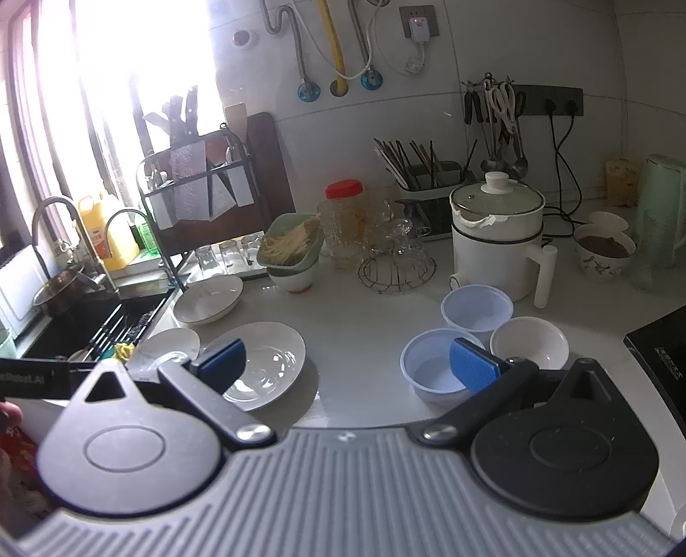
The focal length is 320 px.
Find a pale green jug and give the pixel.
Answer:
(660, 219)

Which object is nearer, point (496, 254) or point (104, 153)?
point (496, 254)

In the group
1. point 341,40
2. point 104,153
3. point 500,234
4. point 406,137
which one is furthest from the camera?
point 104,153

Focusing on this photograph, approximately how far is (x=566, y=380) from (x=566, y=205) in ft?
3.149

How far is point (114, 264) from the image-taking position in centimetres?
90.6

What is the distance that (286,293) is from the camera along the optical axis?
689 millimetres

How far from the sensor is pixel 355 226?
2.309 ft

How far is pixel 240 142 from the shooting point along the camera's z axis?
24.44 inches

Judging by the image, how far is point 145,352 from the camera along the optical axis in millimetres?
543

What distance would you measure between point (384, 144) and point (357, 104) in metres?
0.138

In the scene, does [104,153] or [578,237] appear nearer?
[578,237]

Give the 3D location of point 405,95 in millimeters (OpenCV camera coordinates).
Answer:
(141, -414, 695)

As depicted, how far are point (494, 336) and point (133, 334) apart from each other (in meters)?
0.896

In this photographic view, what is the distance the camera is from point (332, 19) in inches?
23.10

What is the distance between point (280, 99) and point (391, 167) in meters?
0.327

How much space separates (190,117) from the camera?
1.857 feet

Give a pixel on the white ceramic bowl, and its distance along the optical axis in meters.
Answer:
(530, 343), 0.413 meters

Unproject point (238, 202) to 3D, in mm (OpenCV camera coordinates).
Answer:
(-249, -139, 678)

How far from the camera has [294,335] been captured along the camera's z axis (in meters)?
0.516
